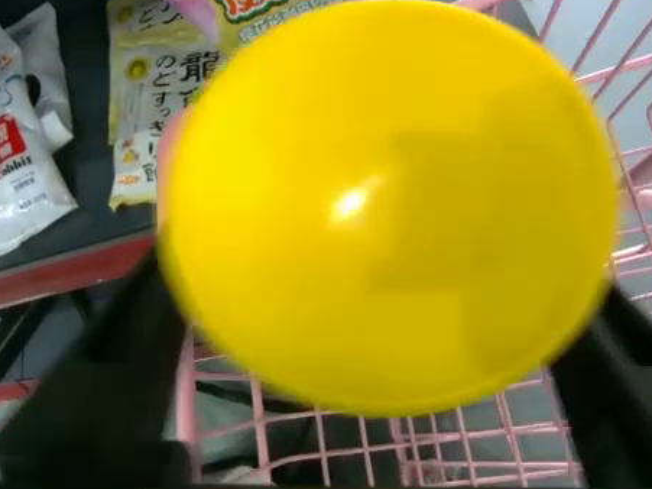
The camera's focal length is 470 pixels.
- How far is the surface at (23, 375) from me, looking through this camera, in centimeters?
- 93.6cm
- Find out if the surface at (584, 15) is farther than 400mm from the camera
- Yes
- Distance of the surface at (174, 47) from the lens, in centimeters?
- 47.3cm
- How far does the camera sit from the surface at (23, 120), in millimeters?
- 476mm
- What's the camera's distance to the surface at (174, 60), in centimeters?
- 46.8cm
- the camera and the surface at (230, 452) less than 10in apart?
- No
